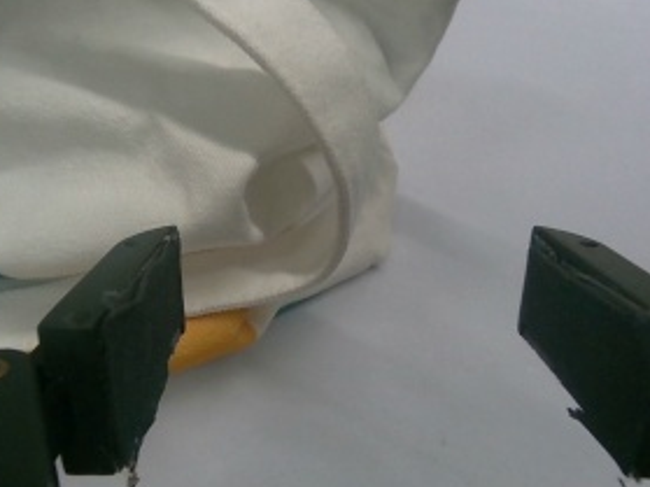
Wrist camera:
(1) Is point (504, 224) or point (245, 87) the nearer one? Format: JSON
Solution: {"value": "point (245, 87)"}
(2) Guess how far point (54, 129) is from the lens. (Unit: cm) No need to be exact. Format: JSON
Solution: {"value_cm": 15}
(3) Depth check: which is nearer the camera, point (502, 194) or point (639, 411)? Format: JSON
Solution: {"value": "point (639, 411)"}
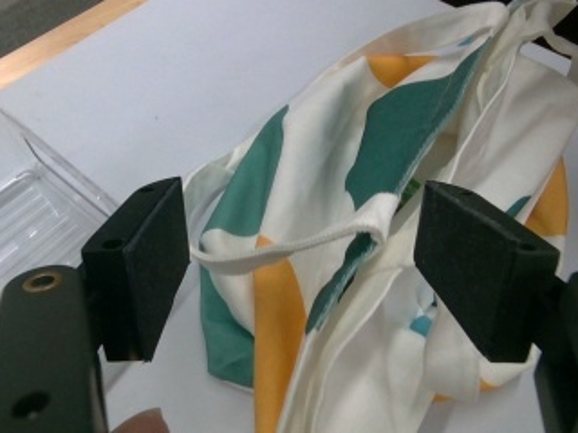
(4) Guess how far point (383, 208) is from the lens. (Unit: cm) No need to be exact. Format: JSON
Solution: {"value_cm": 15}
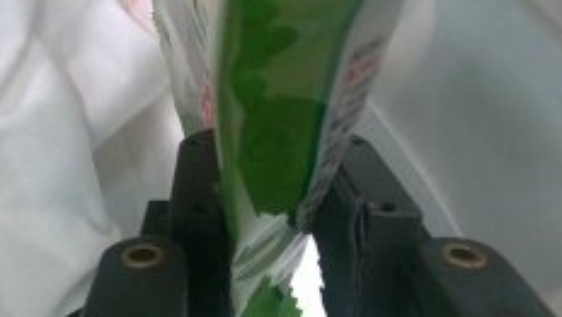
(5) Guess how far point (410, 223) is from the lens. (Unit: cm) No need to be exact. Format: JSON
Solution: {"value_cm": 8}
